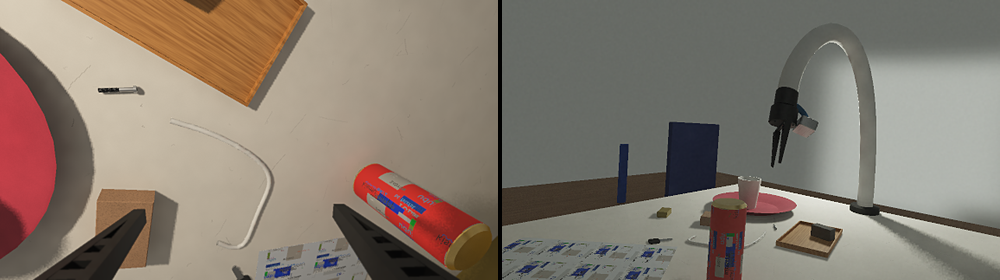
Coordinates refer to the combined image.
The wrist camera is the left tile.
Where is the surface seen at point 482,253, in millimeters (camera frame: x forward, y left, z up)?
(233, -219, -107)

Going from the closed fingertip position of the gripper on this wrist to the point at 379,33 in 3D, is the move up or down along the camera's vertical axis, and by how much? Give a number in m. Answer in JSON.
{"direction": "up", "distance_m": 0.145}

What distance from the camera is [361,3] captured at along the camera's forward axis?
0.830ft

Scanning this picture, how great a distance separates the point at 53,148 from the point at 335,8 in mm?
281

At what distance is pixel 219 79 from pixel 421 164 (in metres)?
0.328

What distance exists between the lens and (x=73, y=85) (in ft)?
0.669

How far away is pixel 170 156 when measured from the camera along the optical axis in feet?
0.819

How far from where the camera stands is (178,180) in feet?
0.857

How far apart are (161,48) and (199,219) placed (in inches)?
7.29

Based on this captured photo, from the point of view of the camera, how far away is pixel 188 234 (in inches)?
11.37

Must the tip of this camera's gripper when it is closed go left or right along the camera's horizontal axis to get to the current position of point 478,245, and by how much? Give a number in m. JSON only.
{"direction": "right", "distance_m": 0.210}

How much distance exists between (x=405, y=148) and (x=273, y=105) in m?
0.215

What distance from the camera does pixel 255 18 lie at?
22.5cm

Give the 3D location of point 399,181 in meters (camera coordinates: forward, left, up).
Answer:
(0.291, -0.176, -0.048)

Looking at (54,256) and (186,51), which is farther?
(54,256)

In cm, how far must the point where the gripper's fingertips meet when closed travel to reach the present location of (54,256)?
26.2

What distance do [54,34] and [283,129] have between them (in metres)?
0.217

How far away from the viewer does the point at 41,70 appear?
0.637ft

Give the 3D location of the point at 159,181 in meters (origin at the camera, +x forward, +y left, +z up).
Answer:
(0.255, 0.092, -0.042)

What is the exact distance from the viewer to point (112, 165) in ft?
0.773

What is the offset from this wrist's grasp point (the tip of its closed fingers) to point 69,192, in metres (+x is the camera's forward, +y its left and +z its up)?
(0.136, 0.165, -0.021)

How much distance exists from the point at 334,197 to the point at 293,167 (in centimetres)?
8.5

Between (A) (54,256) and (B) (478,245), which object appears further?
(A) (54,256)

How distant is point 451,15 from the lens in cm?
29.2
